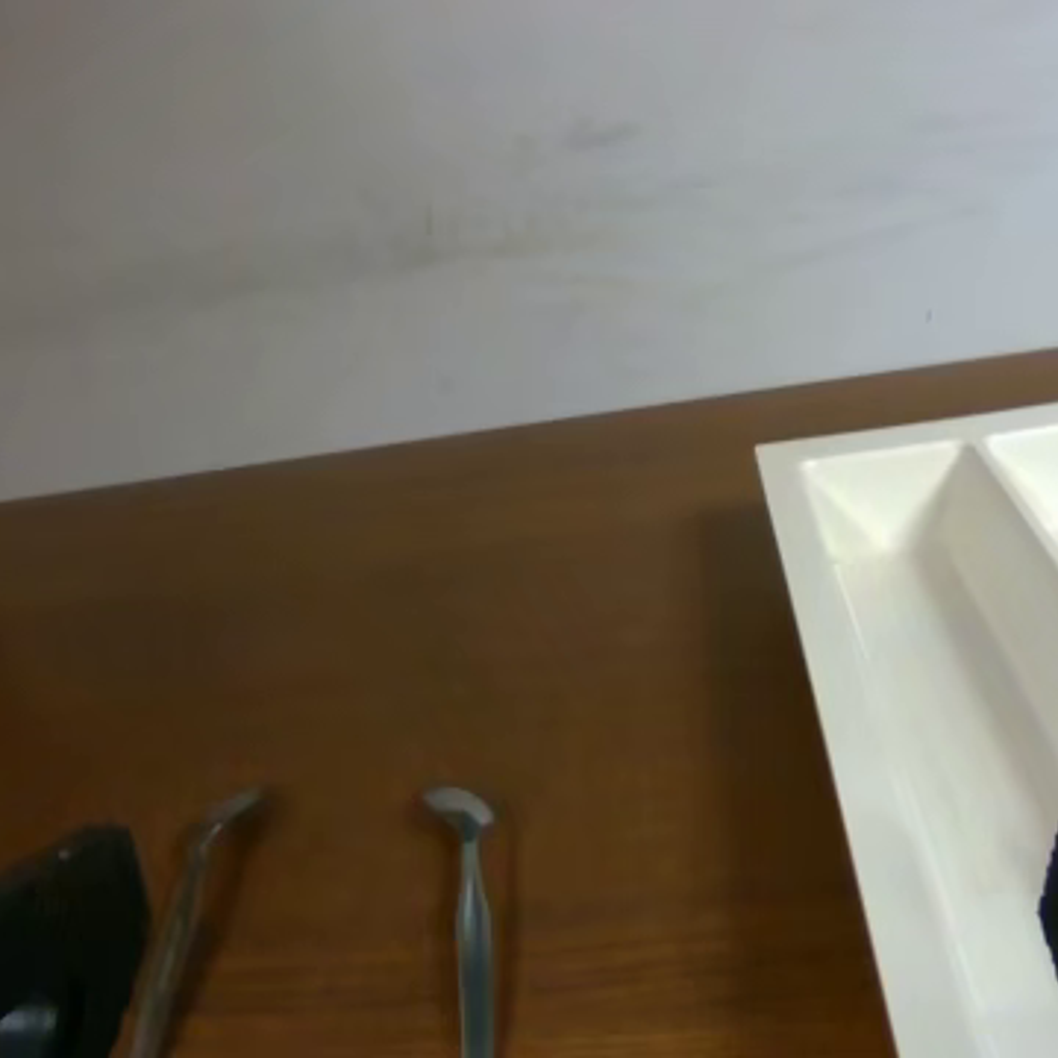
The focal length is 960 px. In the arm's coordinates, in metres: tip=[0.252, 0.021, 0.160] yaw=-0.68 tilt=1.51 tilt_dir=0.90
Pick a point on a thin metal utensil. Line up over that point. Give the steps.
Thin metal utensil: pixel (183, 909)
Spot straight below the gripper: below the picture
Error right in the picture ≈ -0.169 m
Error up in the picture ≈ 0.147 m
Picture right, in the arm's axes = (cos(yaw), sin(yaw)) = (cos(-0.68), sin(-0.68)) = (0.778, -0.629)
Picture up, in the arm's axes = (-sin(yaw), cos(yaw)) = (0.629, 0.778)
Move = error right · picture right + error up · picture up = -0.169 · (0.778, -0.629) + 0.147 · (0.629, 0.778) = (-0.039, 0.221) m
Goal = tip + move = (0.252, 0.021) + (-0.039, 0.221) = (0.213, 0.242) m
Length of the move = √((-0.039)² + 0.221²) = 0.224 m
Lined up before moving (within 0.02 m)? 0.224 ≥ 0.02, so no
